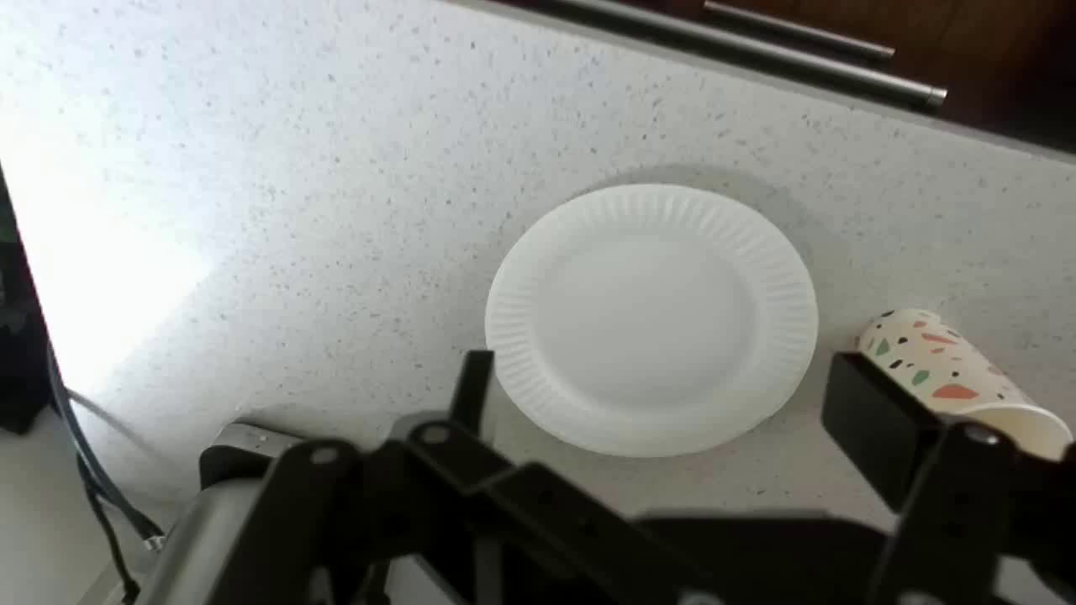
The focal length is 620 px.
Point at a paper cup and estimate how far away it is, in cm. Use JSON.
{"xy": [909, 343], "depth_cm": 36.3}
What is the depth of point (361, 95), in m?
0.35
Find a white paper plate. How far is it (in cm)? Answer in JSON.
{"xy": [651, 309], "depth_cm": 40.8}
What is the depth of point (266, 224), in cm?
40.2
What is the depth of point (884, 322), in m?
0.39
